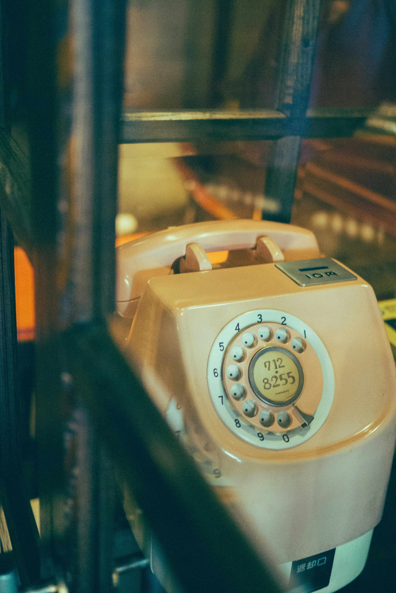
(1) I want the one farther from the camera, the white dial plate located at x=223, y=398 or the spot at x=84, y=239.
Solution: The white dial plate located at x=223, y=398, it's more distant.
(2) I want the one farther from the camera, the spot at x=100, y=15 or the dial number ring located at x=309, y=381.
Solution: The dial number ring located at x=309, y=381, it's more distant.
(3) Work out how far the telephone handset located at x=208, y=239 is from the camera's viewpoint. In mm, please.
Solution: Close to 723 mm.
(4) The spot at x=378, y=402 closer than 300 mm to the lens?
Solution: No.
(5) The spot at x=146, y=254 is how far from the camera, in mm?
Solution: About 711 mm from the camera.
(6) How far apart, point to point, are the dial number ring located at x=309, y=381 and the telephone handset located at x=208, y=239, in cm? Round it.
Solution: Roughly 15 cm in a straight line.
